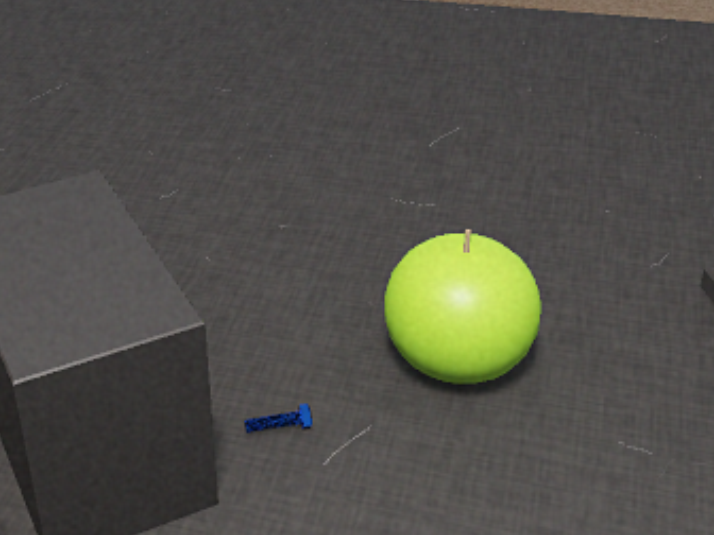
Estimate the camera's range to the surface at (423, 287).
approximately 475 mm
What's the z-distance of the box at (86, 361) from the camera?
approximately 374 mm
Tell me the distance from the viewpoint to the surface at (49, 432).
approximately 383 mm
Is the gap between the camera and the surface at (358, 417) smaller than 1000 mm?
yes
